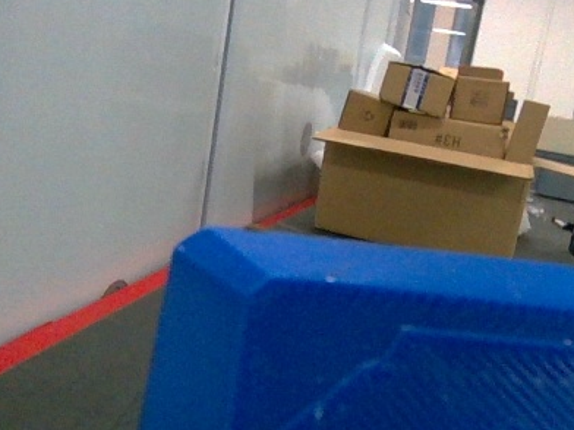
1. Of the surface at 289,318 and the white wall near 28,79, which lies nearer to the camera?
surface at 289,318
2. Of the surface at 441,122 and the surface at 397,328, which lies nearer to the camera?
surface at 397,328
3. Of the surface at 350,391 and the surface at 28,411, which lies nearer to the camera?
surface at 350,391
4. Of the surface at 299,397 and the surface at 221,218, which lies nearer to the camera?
surface at 299,397
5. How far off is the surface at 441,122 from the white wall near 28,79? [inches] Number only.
38.7
